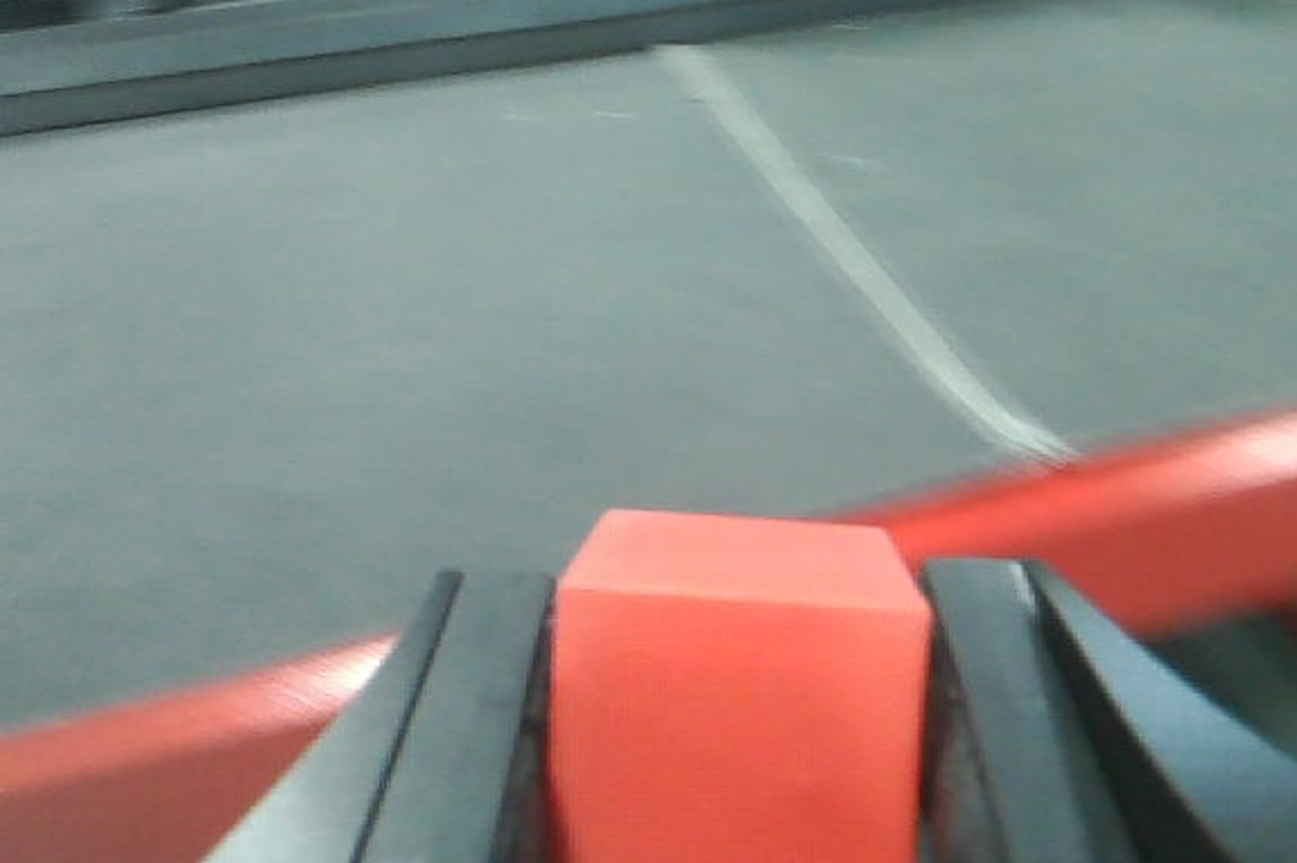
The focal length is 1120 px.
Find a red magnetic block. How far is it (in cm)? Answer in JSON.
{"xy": [740, 660], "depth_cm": 9.2}
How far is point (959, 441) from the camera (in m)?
0.630
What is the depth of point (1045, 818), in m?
0.074
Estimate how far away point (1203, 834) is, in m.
0.066
